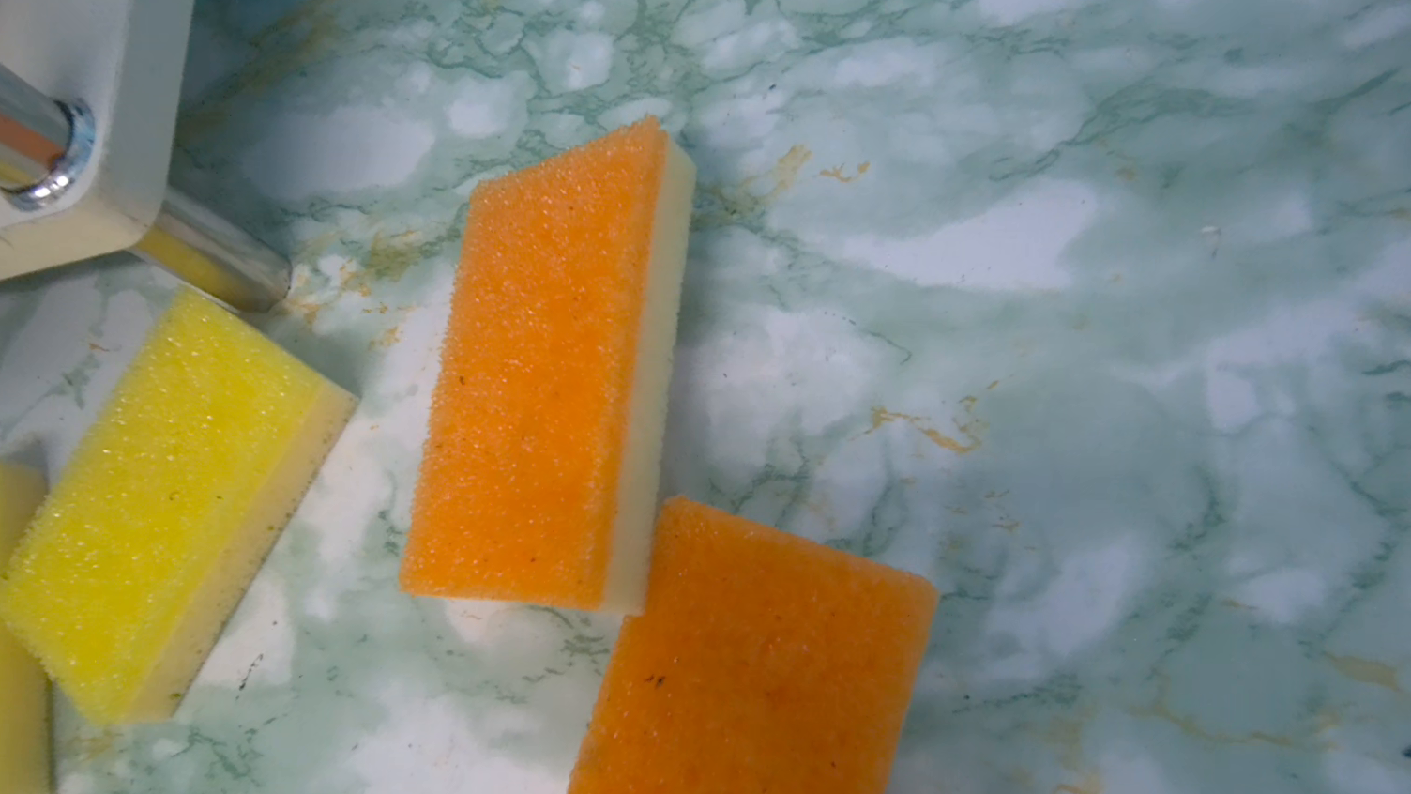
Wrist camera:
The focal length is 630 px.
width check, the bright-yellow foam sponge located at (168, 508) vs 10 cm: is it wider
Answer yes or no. No
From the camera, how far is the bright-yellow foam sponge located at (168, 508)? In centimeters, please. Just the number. 19.2
